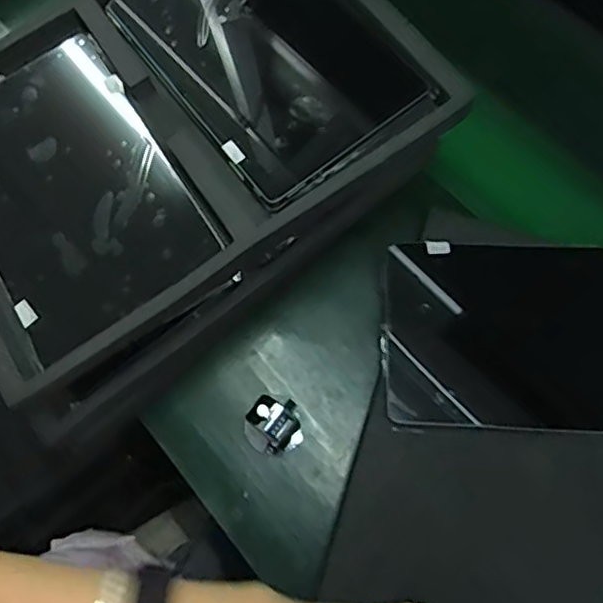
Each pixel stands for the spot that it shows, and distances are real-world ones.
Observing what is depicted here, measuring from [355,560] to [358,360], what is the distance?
6.80 inches

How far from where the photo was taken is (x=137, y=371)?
51.7cm

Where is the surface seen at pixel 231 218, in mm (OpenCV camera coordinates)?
(-56, -65, 483)

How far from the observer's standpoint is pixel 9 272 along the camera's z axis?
0.491 metres

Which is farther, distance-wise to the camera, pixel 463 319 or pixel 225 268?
pixel 463 319

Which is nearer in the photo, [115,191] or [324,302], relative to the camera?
[115,191]

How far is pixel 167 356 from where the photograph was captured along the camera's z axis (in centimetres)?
52.4

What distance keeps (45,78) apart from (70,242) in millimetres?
161

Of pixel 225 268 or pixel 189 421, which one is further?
pixel 189 421

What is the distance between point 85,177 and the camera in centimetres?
50.7

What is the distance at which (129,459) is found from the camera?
1.141 m

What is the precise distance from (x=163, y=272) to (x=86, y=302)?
2.60 inches

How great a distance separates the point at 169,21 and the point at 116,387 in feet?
1.061

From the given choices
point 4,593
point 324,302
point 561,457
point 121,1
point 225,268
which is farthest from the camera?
point 324,302

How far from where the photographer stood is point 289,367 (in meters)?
0.628

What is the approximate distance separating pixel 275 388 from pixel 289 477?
3.15 inches

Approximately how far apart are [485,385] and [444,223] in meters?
0.160

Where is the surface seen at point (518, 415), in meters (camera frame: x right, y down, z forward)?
(0.184, 0.095, 0.583)

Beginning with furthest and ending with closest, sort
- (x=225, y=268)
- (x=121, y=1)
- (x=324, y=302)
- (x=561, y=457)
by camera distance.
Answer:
1. (x=324, y=302)
2. (x=561, y=457)
3. (x=121, y=1)
4. (x=225, y=268)

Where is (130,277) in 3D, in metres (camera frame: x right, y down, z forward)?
(-0.137, -0.020, 0.489)

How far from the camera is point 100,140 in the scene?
513 mm

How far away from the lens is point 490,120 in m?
0.765

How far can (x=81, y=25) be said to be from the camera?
21.22 inches
